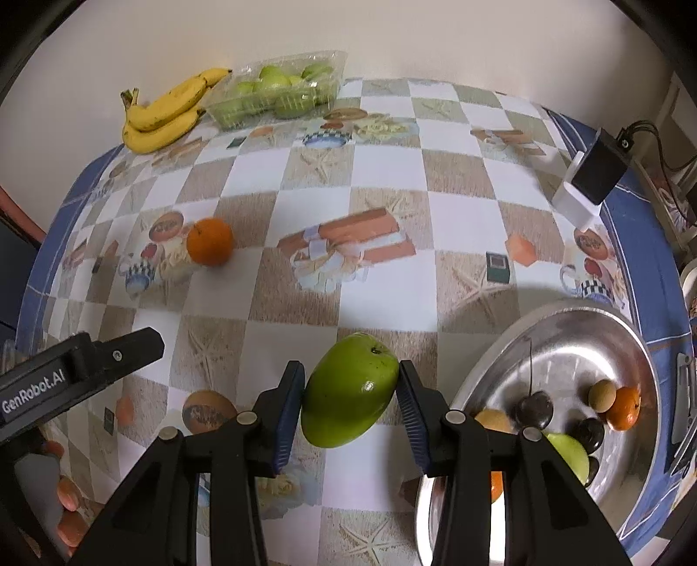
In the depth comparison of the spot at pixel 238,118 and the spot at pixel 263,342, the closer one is the spot at pixel 263,342.
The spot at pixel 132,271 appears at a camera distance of 22 cm.
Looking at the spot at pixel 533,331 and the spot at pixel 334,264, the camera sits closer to the spot at pixel 533,331.
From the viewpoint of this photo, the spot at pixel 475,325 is 17 cm away.
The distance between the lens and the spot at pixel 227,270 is 20 cm.
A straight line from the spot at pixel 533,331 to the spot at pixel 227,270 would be 23 cm long.
